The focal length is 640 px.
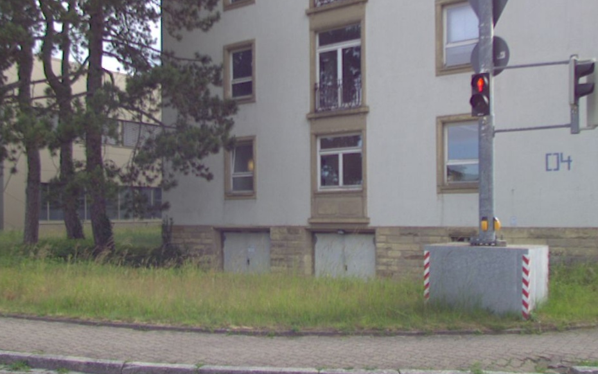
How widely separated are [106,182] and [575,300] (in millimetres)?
12996

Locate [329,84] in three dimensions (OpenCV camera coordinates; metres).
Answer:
(1.11, -3.65, 23.82)

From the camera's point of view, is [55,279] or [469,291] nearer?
[469,291]

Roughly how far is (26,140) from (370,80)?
417 inches

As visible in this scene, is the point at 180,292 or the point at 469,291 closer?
the point at 469,291

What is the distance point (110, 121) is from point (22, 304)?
875cm

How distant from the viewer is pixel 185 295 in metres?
9.05

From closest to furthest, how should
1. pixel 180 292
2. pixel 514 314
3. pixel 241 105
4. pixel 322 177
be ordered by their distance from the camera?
pixel 514 314
pixel 180 292
pixel 322 177
pixel 241 105

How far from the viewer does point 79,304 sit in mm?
9296

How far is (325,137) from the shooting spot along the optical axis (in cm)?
2186

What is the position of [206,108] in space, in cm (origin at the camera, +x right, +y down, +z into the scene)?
(-296, -241, 2030)

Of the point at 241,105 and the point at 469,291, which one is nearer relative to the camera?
the point at 469,291

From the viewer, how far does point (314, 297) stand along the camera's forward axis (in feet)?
30.1

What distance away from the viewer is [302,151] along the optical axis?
72.9ft

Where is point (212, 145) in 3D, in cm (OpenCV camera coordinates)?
(-250, -116, 1835)

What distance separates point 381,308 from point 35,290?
17.9ft

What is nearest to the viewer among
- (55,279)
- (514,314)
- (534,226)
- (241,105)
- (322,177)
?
(514,314)

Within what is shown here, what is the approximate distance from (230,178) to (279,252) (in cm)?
352

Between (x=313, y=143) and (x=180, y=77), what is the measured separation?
5364 millimetres

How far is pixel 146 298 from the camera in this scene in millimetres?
9394

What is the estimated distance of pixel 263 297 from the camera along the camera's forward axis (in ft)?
33.9

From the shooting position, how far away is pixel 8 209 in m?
32.7

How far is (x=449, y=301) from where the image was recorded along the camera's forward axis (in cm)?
892
